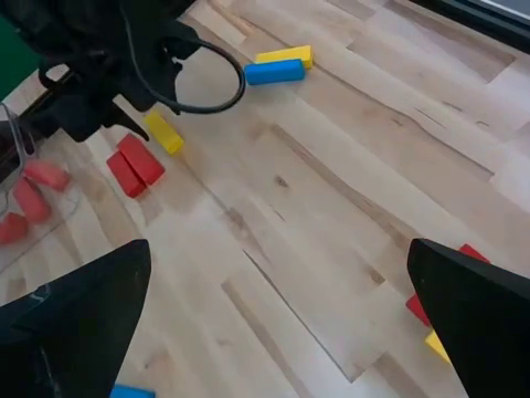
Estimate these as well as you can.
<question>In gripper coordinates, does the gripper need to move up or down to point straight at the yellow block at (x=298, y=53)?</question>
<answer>Up.</answer>
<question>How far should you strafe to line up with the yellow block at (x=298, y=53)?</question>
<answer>4.4 cm right.</answer>
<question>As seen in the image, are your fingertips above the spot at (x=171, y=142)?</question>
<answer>No.</answer>
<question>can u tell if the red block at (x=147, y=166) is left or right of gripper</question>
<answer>Left.</answer>
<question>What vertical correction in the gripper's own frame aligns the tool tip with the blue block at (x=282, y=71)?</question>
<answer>4.4 cm up.</answer>
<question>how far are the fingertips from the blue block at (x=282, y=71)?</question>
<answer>38.6 cm.</answer>
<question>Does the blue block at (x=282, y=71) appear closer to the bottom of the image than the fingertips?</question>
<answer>No.</answer>
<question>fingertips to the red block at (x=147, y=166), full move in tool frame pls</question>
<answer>15.5 cm left, 7.6 cm down and 36.7 cm forward.</answer>
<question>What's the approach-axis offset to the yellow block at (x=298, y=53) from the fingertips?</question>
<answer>39.6 cm.</answer>
